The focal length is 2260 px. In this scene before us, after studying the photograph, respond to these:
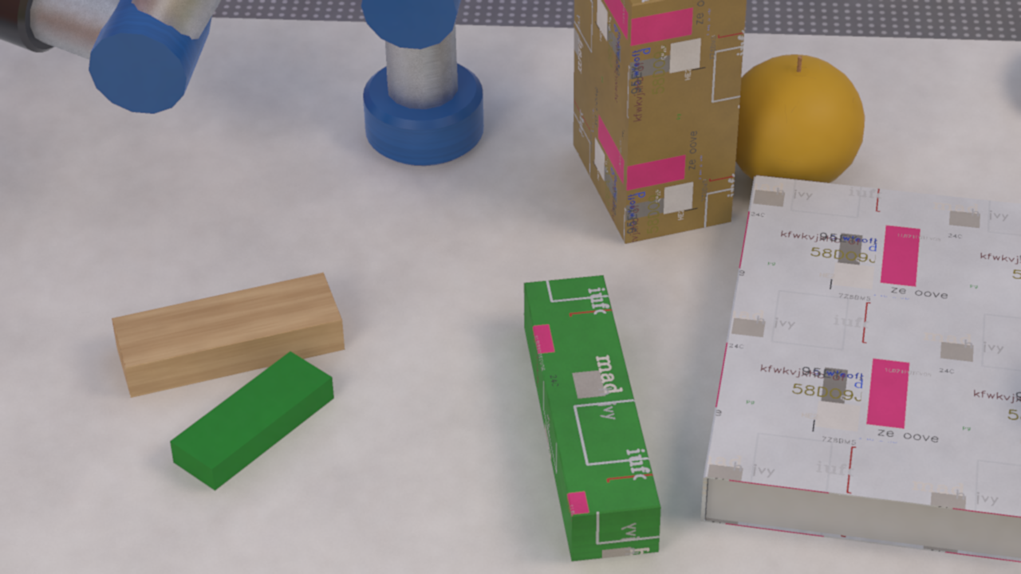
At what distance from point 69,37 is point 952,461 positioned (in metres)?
0.547

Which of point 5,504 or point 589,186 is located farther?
point 589,186

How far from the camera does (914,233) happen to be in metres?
1.279

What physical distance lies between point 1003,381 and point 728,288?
0.179 m

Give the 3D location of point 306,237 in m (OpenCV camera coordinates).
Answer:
(-0.120, -0.029, 1.334)

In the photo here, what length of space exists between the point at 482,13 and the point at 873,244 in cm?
191.5

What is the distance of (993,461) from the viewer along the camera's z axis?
3.758ft

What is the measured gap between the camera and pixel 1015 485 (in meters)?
1.133

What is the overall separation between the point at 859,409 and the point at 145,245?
17.15 inches

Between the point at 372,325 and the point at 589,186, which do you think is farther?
the point at 589,186

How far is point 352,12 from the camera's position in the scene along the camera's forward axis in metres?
3.143

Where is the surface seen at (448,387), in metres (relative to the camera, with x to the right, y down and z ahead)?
(-0.034, 0.055, 1.239)

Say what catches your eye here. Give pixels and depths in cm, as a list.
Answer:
- box (590, 420): 116.9 cm

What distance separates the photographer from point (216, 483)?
1.181 m

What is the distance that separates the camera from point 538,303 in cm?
123.7

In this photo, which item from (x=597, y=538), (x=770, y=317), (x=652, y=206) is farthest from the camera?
(x=652, y=206)

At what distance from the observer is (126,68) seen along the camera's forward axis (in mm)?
1262

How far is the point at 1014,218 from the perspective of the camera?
1288 mm
